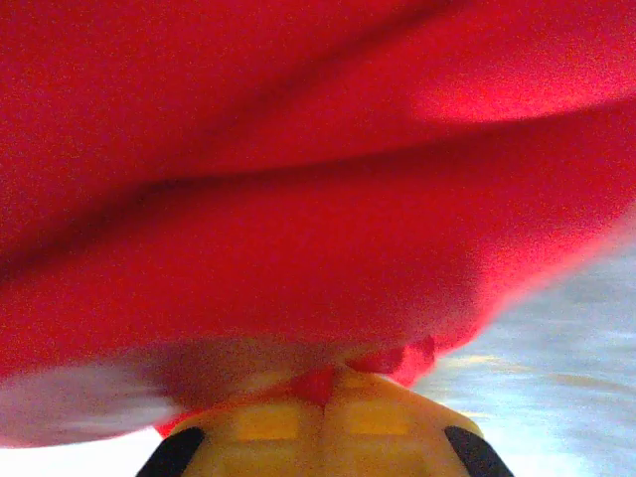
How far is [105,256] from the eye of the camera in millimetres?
79

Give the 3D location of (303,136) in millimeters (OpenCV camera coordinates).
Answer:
(-3, -19, 73)

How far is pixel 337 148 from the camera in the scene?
0.074 metres

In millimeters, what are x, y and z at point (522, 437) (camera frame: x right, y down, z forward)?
(50, 49, 94)

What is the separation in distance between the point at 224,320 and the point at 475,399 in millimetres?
62

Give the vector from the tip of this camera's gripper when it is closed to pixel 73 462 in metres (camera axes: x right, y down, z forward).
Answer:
(-0.082, 0.038, 0.033)

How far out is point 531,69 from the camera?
0.214 feet

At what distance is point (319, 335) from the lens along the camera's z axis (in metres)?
0.080

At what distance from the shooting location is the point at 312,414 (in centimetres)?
6.8

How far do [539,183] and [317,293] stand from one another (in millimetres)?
46

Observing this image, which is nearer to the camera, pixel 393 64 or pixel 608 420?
pixel 393 64

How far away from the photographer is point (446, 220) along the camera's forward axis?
0.073 meters

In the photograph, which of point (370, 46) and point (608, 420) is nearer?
point (370, 46)

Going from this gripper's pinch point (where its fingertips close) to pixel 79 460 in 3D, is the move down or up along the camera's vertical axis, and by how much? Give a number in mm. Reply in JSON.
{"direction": "down", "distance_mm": 37}

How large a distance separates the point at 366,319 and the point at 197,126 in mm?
51

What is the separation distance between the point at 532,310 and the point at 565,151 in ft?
0.109

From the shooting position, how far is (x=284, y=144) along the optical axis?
0.243ft

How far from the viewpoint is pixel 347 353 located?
3.27 inches

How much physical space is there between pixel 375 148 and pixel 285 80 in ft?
0.068

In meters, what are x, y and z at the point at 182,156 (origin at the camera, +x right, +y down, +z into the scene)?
(-0.027, -0.016, 0.077)

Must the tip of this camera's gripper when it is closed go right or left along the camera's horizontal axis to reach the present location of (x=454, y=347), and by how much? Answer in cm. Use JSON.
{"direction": "right", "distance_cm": 2.9}

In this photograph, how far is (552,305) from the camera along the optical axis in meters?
0.080

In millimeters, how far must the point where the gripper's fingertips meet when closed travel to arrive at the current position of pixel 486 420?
41
